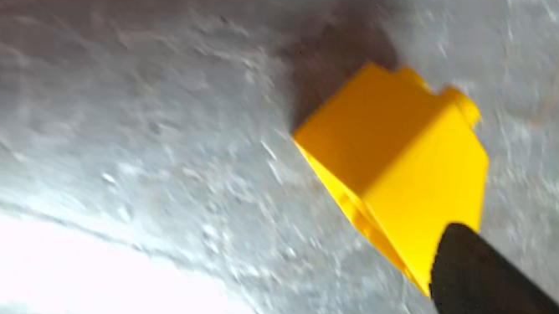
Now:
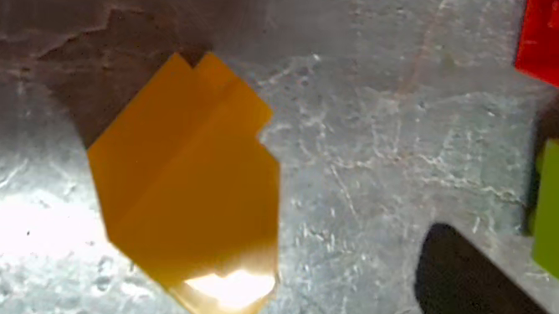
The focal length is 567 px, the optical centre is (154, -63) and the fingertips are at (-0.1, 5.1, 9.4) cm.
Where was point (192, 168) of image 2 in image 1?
[426, 151]
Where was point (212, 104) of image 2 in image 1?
[438, 103]
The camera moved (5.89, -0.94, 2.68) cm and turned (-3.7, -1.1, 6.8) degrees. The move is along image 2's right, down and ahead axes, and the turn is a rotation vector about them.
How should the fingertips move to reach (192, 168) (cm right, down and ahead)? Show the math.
Match in image 1: (426, 151)
Lens distortion: small
Corrected for the turn = (426, 151) rotated by (3.7, 1.1, -6.8) degrees = (455, 78)
Disparity in x = 455 - 192 = 263 px
Pixels from centre = 455 - 154 = 301 px
Depth = (focal length * move right - pixels from centre * move ahead) / disparity = (567 * 5.89 - 301 * 2.68) / 263 = (3339.63 - 806.68) / 263 = 2532.95 / 263 = 9.6 cm
Right of the camera: about 0.7 cm
Down from the camera: about 3.7 cm
Offset = (right, down, depth) - fingertips = (0.7, 3.7, 9.6) - (-0.1, 5.1, 9.4) = (0.8, -1.4, 0.2) cm
Would the fingertips close on that exact spot? maybe
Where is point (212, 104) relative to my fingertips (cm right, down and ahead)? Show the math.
Match in image 1: (438, 103)
Lens distortion: small
Corrected for the turn = (438, 103) rotated by (3.7, 1.1, -6.8) degrees = (463, 30)
Disparity in x = 463 - 212 = 251 px
Pixels from centre = 463 - 154 = 309 px
Depth = (focal length * move right - pixels from centre * move ahead) / disparity = (567 * 5.89 - 309 * 2.68) / 251 = (3339.63 - 828.12) / 251 = 2511.51 / 251 = 10.0 cm
Right of the camera = (x - centre x) * depth / focal length = (212 - 154) * 10.0 / 567 = 1.0 cm
Down from the camera = (y - centre y) * depth / focal length = (104 - (-63)) * 10.0 / 567 = 2.9 cm
Offset = (right, down, depth) - fingertips = (1.0, 2.9, 10.0) - (-0.1, 5.1, 9.4) = (1.1, -2.2, 0.6) cm
Would the fingertips close on that exact spot? no
